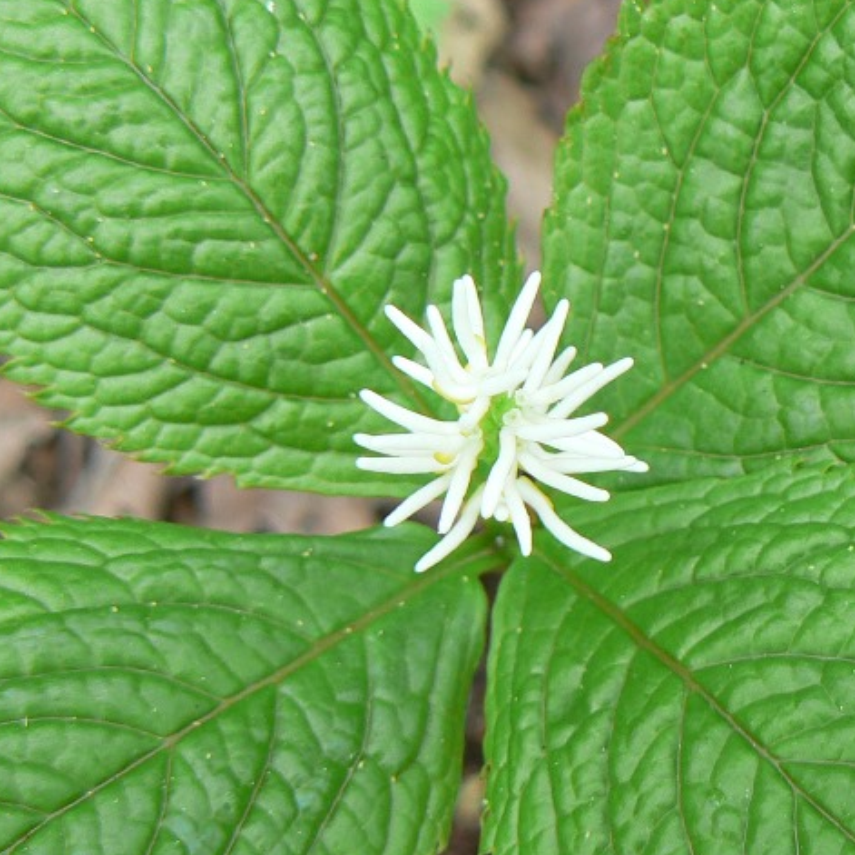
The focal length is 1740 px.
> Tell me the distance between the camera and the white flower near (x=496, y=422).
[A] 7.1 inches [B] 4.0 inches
A
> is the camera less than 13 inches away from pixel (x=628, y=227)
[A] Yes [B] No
A
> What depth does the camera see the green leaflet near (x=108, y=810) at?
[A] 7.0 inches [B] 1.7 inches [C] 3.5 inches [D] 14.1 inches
A
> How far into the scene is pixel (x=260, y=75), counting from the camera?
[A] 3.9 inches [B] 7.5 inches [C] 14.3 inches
B
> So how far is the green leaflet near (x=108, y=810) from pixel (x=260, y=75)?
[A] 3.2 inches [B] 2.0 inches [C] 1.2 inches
A
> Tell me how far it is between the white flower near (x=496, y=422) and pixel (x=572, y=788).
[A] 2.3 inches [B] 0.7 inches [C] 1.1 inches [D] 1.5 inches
D
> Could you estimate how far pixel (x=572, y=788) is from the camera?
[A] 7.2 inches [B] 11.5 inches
A
